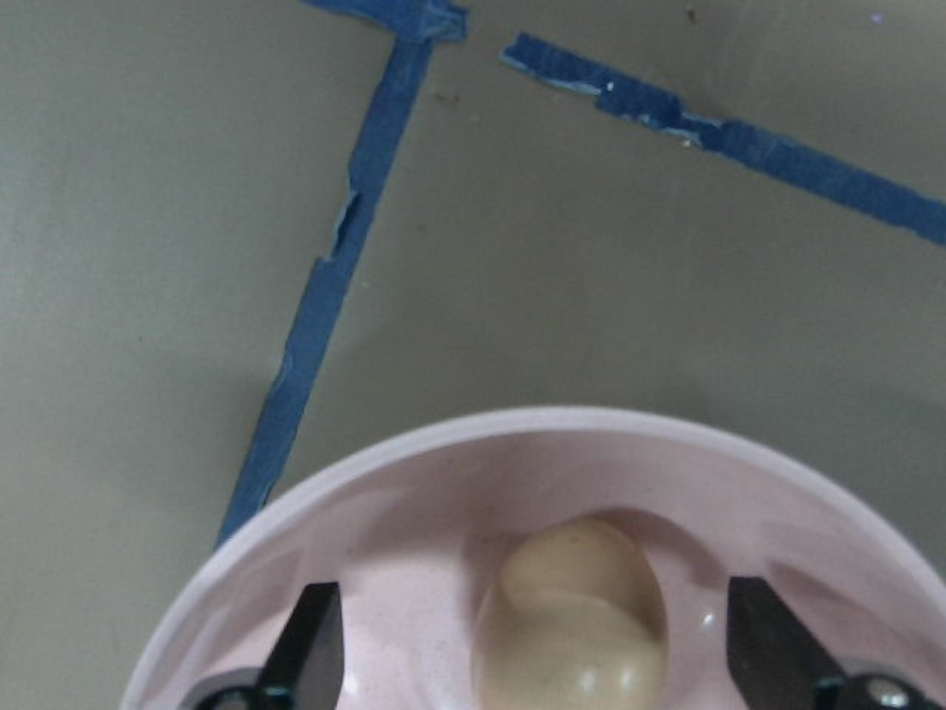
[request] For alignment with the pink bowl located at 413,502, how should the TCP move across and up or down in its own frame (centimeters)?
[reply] left 2.8 cm, up 2.2 cm
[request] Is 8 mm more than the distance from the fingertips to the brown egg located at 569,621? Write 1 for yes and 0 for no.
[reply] 0
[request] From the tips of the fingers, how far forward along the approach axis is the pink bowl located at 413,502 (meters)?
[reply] 0.007 m
